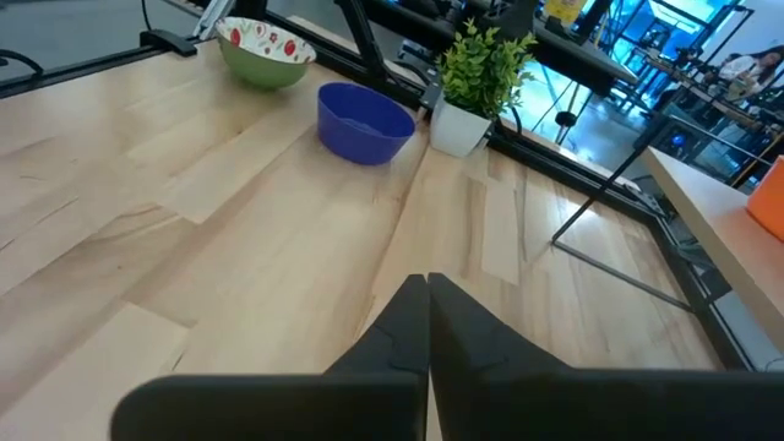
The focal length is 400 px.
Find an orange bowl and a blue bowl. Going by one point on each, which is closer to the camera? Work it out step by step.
Orange bowl: at (766, 201), depth ≈ 31.6 cm
Blue bowl: at (363, 110), depth ≈ 50.5 cm
Comparison: 31.6 < 50.5
Closer to the camera: orange bowl
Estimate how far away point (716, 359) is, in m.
0.42
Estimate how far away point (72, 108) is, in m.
0.34
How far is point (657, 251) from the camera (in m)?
0.58
